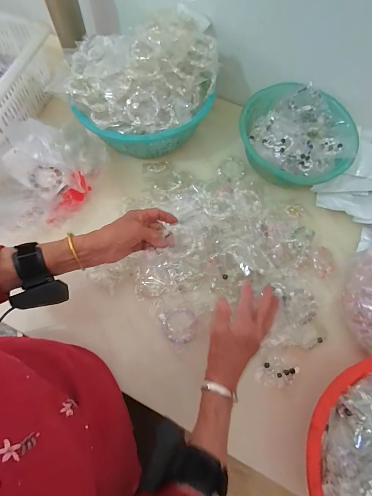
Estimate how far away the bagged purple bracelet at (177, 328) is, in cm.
47.1
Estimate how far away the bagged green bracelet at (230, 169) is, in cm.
60.3
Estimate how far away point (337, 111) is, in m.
0.51
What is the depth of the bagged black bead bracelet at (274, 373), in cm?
45.4
